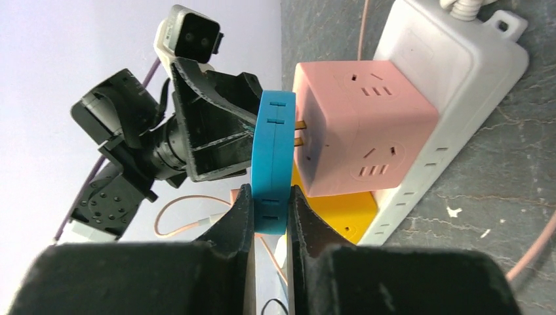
> dist the spot at pixel 50,297 to the spot at pixel 217,90? Answer in inches. Answer in JSON.
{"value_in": 9.4}
> How far is the spot at pixel 217,90 from me, looking through this camera? Answer in inches. Answer in JSON.
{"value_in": 10.0}
> What's the depth to the spot at pixel 173,130? Answer in inches. Answer in JSON.
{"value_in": 10.5}
> Quick one: depth of the spot at pixel 381,121? Answer in inches. Answer in JSON.
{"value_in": 5.2}
> Depth check: which is nearer the camera, the spot at pixel 53,251 or the spot at pixel 232,37? Answer in JSON.
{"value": "spot at pixel 53,251"}
> Say how far the spot at pixel 381,121 is from the spot at pixel 53,251. Answer in inches. Answer in JSON.
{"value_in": 5.1}
